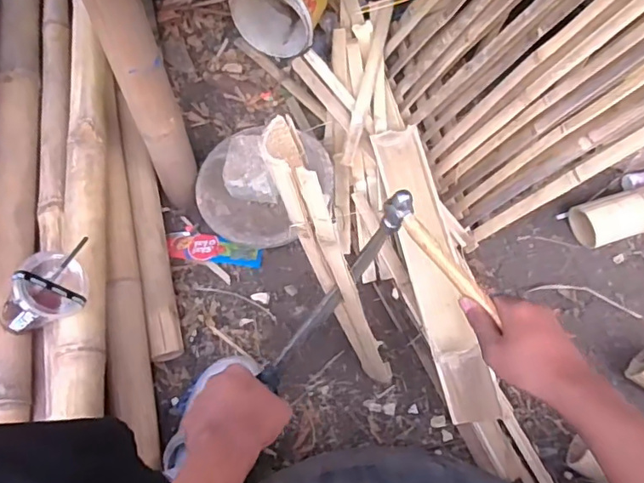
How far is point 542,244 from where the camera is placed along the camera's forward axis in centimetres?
95.8

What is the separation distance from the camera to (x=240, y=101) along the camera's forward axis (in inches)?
44.06

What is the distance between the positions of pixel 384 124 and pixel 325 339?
0.415m

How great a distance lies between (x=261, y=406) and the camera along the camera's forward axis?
0.524 metres

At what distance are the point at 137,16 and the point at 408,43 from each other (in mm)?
596

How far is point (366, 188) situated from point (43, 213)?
54.6cm

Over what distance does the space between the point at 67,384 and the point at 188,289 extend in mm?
290

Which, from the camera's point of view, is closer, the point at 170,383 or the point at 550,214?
the point at 170,383

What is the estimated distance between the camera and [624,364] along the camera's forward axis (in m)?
0.867

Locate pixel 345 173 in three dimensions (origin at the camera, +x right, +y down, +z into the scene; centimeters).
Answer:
(4.4, -12.8, 99.9)

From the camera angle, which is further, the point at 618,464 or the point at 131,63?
the point at 131,63

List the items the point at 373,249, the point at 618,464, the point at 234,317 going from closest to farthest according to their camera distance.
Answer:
the point at 618,464
the point at 373,249
the point at 234,317

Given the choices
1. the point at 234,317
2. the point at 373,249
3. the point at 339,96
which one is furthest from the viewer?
the point at 339,96

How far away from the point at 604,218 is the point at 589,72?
0.252 meters

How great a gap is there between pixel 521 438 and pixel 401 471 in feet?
0.924

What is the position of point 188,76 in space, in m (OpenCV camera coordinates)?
(-0.292, -0.361, 1.151)

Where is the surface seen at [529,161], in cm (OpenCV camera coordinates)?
(33.2, -13.0, 85.9)

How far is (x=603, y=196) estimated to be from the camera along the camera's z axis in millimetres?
977

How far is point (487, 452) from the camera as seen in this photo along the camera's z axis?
81.7 cm

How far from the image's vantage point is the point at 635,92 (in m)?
0.719

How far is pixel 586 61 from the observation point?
0.773 m

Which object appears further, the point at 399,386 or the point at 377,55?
the point at 377,55

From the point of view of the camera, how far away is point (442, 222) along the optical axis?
0.902 metres
